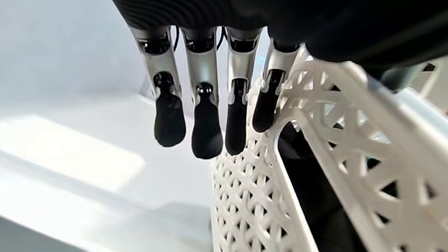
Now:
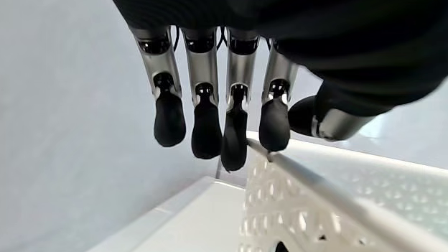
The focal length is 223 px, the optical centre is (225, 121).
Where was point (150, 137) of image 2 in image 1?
[82, 45]
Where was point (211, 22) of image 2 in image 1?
on the gripper
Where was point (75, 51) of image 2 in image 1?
out of view
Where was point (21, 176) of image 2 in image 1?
out of view
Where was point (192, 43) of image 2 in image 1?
on the gripper
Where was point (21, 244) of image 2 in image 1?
out of view
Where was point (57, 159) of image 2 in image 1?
out of view
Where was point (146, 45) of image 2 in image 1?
on the gripper
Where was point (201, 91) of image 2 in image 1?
on the gripper
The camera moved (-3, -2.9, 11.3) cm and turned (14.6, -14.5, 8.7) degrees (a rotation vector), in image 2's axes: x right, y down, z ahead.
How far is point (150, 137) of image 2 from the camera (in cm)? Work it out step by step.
Match in image 1: (82, 45)
Lens distortion: small
Corrected for the turn = (82, 45) rotated by (-14.6, 14.5, -8.7) degrees = (151, 125)
Parallax in y = 125 − 137 = -12 px
Pixels from centre = 125 − 121 = 4 px
Depth = (focal length × move down − pixels from centre × move ahead) ÷ parallax = (223 × (-2.9) − 4 × 11.3) ÷ (-12) = (-646.7 − 45.2) ÷ (-12) = -691.9 ÷ (-12) = 57.7 cm
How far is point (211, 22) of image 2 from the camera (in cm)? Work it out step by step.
Match in image 1: it moves with the camera, so can't triangulate
Estimated depth ≈ 8.4 cm
